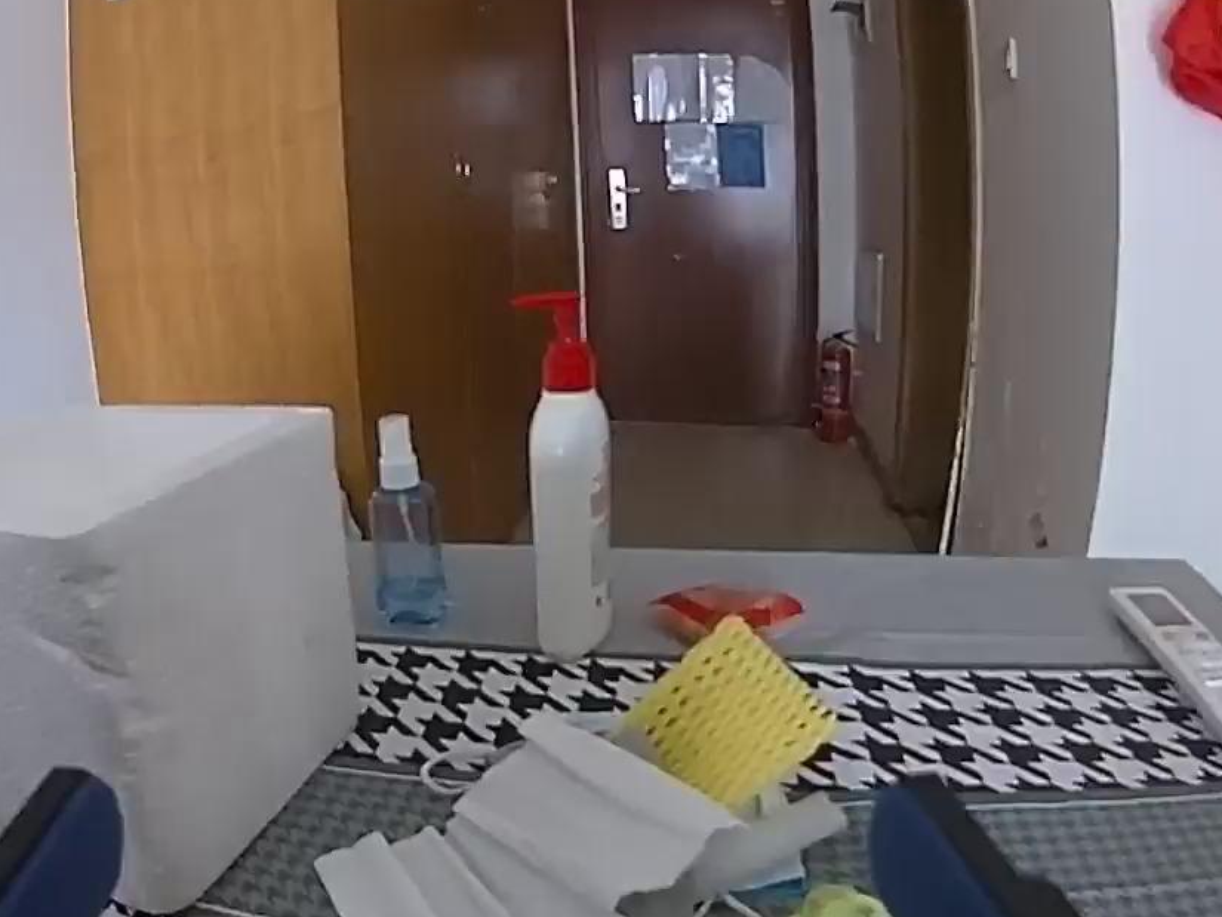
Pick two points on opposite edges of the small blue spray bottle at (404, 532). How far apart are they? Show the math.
Actual size: about 12.9 cm
Endpoints: (392, 413), (415, 624)
Size in pixels = sqrt((415 - 392)^2 + (624 - 413)^2) = 212 px
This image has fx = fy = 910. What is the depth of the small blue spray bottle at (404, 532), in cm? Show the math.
Depth = focal length * actual size / size in pixels = 910 * 12.9 / 212 = 55.4 cm
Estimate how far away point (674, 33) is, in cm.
344.9
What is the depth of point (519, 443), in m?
2.86
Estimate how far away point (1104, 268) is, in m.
1.17
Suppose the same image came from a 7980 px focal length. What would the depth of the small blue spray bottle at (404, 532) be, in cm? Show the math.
Depth = focal length * actual size / size in pixels = 7980 * 12.9 / 212 = 485.6 cm
